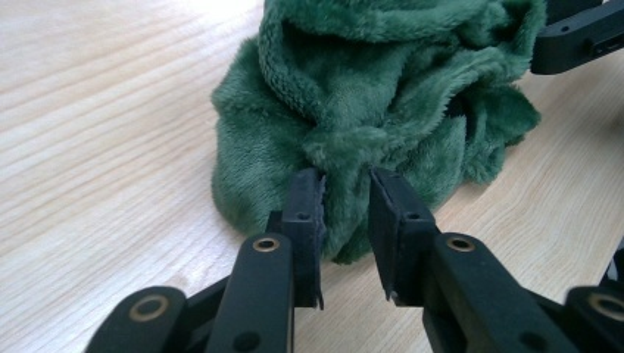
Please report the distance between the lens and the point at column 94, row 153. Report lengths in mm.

144 mm

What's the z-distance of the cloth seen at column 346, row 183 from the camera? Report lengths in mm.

93 mm

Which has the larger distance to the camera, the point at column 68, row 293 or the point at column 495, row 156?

the point at column 495, row 156

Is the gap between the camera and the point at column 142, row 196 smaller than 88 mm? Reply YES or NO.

NO

